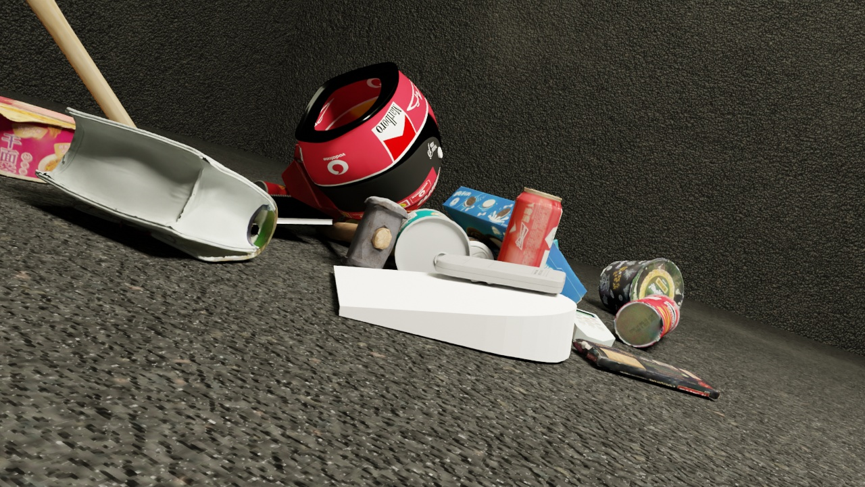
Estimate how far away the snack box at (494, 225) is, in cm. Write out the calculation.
Edge pixels: (445, 201), (586, 290)
Actual span across the line of sight: about 28.8 cm
Span in pixels = sqrt((586 - 445)^2 + (290 - 201)^2) = 167 px
Focal length: about 620 px
Depth = focal length * actual span / span in pixels = 620 * 28.8 / 167 = 106.9 cm
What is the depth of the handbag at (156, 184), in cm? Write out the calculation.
Edge pixels: (72, 140), (270, 239)
Actual span across the line of sight: about 22.7 cm
Span in pixels = sqrt((270 - 72)^2 + (239 - 140)^2) = 221 px
Depth = focal length * actual span / span in pixels = 620 * 22.7 / 221 = 63.7 cm
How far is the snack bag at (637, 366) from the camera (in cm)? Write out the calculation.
Edge pixels: (575, 351), (718, 391)
Actual span across the line of sight: about 16.9 cm
Span in pixels = sqrt((718 - 575)^2 + (391 - 351)^2) = 148 px
Depth = focal length * actual span / span in pixels = 620 * 16.9 / 148 = 70.8 cm
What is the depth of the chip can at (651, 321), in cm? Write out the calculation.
Edge pixels: (613, 320), (679, 320)
Actual span across the line of sight: about 10.4 cm
Span in pixels = 679 - 613 = 66 px
Depth = focal length * actual span / span in pixels = 620 * 10.4 / 66 = 97.7 cm
